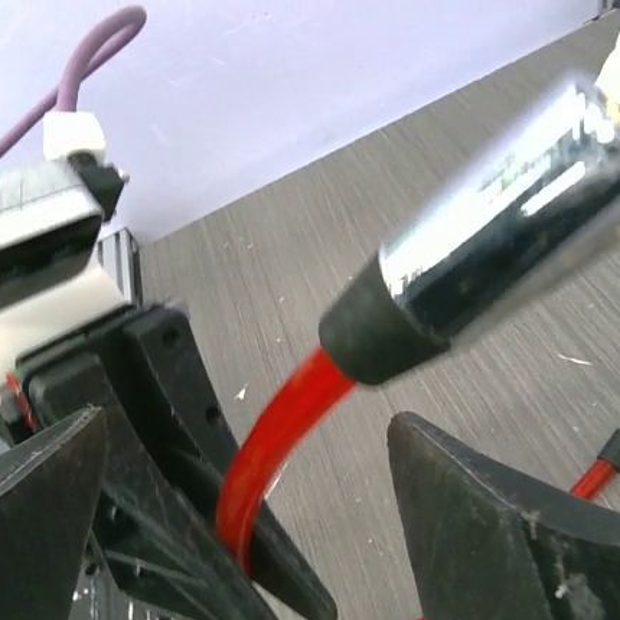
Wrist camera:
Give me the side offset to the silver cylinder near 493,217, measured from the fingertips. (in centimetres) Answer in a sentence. Laterally, the silver cylinder near 493,217 lies away from the gripper tips by 4.1 cm to the right.
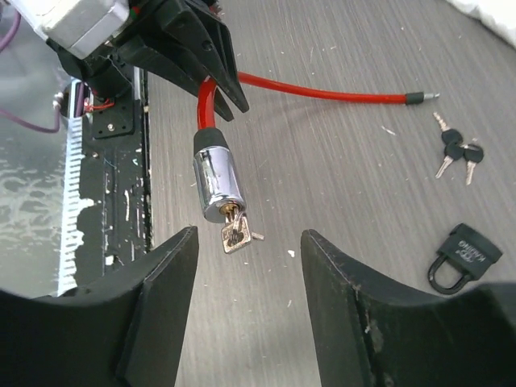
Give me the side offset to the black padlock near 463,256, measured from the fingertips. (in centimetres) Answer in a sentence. Laterally, the black padlock near 463,256 lies away from the gripper tips by 25.9 cm to the right.
